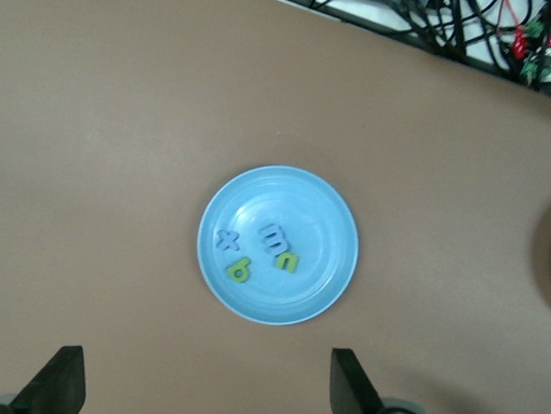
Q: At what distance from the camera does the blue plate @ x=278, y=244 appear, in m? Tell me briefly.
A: The blue plate @ x=278, y=244 appears at a camera distance of 0.543 metres.
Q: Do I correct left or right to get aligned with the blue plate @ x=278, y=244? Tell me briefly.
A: From the hand's current position, the blue plate @ x=278, y=244 is to the right.
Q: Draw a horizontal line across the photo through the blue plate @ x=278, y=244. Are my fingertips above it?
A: No.
